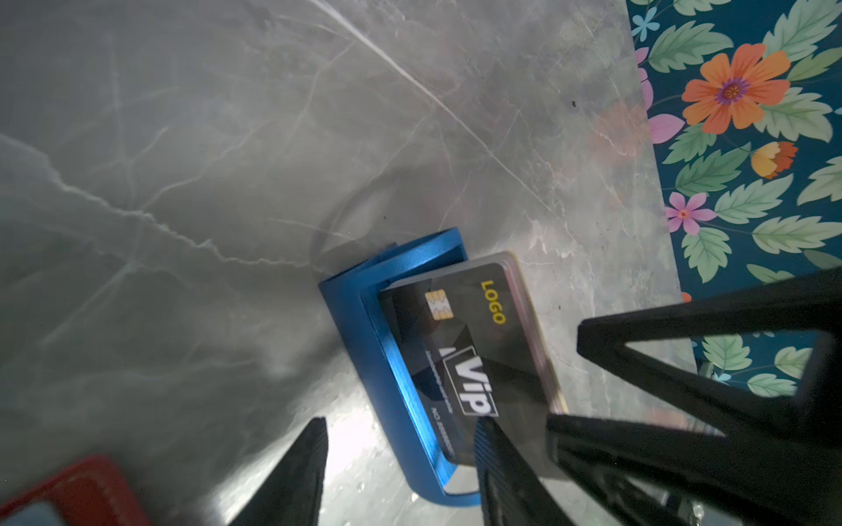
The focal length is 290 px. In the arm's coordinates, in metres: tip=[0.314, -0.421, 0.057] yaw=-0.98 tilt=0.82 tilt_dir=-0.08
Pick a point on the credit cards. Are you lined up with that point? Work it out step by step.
Credit cards: pixel (455, 318)
Where the gripper would land if lowered vertically: (404, 435)
Offset right in the picture ≈ 0.021 m
Offset up in the picture ≈ 0.034 m
Picture right, in the arm's axes = (cos(yaw), sin(yaw)) = (cos(-0.98), sin(-0.98)) = (0.557, -0.830)
Picture up, in the arm's axes = (-sin(yaw), cos(yaw)) = (0.830, 0.557)
Move = offset right × picture right + offset up × picture up = 0.021 × (0.557, -0.830) + 0.034 × (0.830, 0.557) = (0.040, 0.002) m
New position = tip + move = (0.314, -0.421) + (0.040, 0.002) = (0.354, -0.419) m
Length of the move = √(0.040² + 0.002²) = 0.040 m
Lined up (within 0.02 m)? 0.040 ≥ 0.02, so no
